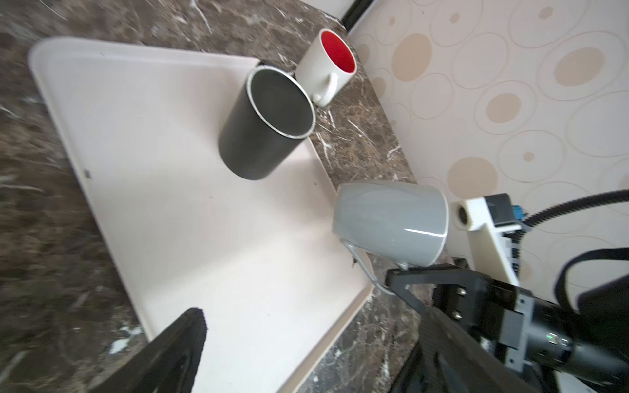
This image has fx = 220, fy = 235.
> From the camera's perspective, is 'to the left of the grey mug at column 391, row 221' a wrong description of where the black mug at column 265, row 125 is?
no
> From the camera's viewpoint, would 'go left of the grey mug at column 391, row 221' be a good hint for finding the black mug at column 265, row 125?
yes
